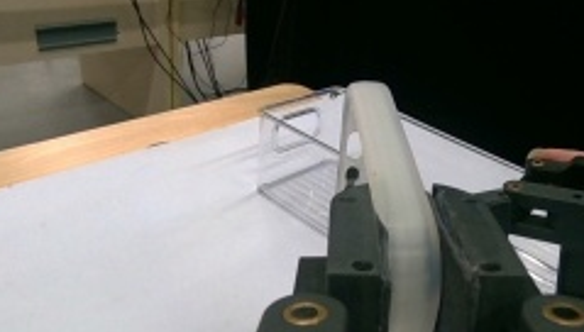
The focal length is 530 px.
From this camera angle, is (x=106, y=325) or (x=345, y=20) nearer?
(x=106, y=325)

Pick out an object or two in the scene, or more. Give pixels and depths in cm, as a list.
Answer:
- case (394, 186): 10.3 cm

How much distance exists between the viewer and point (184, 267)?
1.173 feet

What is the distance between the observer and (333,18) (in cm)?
150.0

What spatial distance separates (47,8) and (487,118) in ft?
3.686

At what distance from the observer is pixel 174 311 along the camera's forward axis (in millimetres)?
321

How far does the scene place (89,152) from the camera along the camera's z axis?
0.512 metres

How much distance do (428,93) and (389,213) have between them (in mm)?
1338

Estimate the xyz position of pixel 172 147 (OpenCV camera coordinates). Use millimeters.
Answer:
(-108, -16, 503)

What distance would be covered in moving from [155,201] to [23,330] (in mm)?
143

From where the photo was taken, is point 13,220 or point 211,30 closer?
point 13,220

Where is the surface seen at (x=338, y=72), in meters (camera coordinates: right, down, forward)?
(0.141, -0.275, 1.573)

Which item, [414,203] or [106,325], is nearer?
[414,203]

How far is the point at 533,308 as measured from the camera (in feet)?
0.218

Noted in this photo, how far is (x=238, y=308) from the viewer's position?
1.073 feet

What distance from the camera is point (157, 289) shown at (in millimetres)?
337

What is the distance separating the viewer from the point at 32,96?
6.663ft

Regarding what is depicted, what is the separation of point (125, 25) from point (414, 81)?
0.817 m
